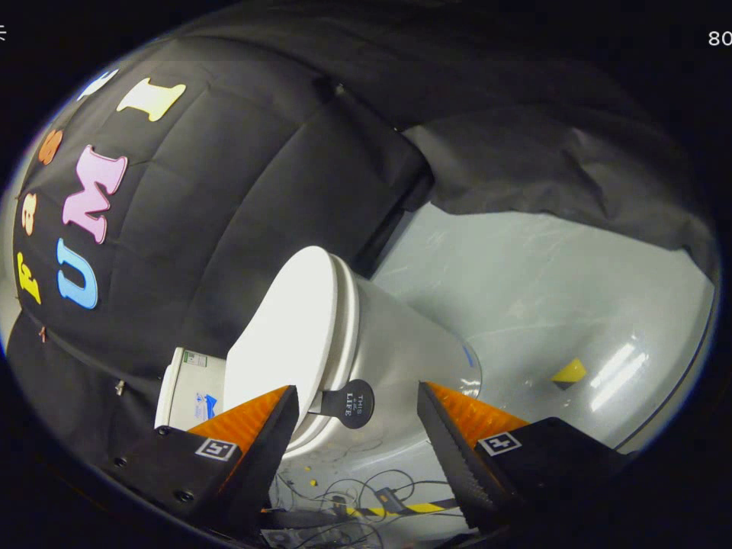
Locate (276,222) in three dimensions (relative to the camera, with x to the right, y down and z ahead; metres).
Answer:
(-0.335, -0.226, 0.861)

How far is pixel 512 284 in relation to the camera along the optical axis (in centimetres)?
57.0

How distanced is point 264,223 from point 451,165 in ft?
2.515

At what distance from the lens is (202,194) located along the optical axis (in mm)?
669

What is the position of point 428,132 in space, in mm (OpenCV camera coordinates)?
(238, -615, 754)

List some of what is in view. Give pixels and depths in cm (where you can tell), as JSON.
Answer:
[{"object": "yellow marker", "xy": [569, 372]}, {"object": "black cloth wall", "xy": [230, 191], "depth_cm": 71.6}, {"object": "pale glossy floor", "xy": [550, 290], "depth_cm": 47.1}, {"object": "cistern", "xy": [188, 389], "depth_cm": 41.9}, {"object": "white toilet", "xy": [398, 343]}]

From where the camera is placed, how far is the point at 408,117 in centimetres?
73.0

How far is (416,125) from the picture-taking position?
75.3cm

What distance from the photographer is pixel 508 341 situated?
0.504m

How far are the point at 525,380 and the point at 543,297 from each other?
0.758 feet

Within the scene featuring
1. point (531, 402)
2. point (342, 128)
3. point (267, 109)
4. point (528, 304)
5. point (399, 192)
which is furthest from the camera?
point (399, 192)

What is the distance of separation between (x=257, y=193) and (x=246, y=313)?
595 mm

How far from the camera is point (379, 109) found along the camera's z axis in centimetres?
76.1

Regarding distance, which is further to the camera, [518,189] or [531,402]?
[518,189]

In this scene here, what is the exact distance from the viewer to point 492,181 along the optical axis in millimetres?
740

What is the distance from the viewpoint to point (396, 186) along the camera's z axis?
1013mm

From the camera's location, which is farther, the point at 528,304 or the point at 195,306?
the point at 195,306

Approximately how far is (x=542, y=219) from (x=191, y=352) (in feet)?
3.624
